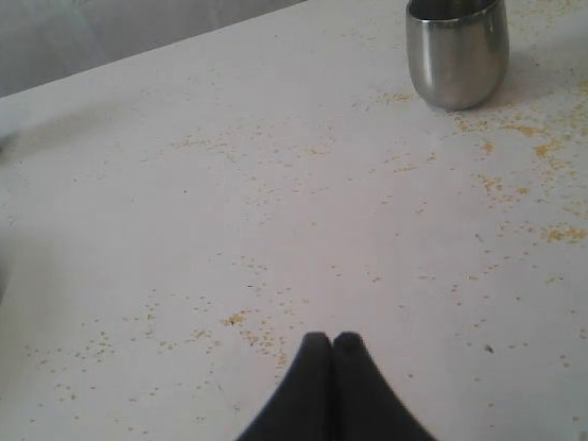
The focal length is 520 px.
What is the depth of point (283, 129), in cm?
45.6
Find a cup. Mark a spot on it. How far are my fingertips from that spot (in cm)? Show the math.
Where the fingertips would meet: at (331, 371), depth ≈ 12.0 cm
Cup: at (456, 37), depth ≈ 35.7 cm
Ahead = object depth − fingertip depth = 35.7 − 12.0 = 23.7 cm
Right of the fingertips ≈ 8.8 cm
Down from the fingertips ≈ -16.3 cm
Distance = √(ahead² + right² + down²) = √(23.7² + 8.8² + (-16.3)²) = 30.1 cm
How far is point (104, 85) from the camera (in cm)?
63.3
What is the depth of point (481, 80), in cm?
37.7
